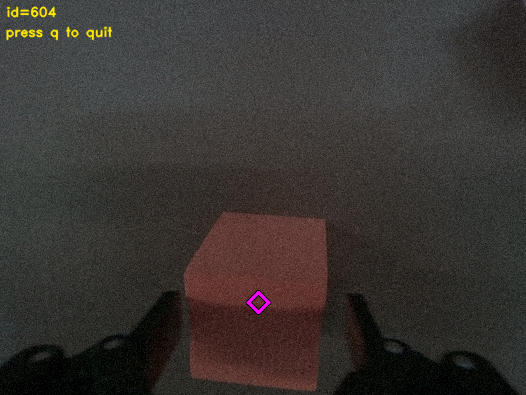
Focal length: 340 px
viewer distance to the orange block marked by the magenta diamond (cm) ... 13.8
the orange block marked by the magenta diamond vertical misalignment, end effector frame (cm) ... up 1.8
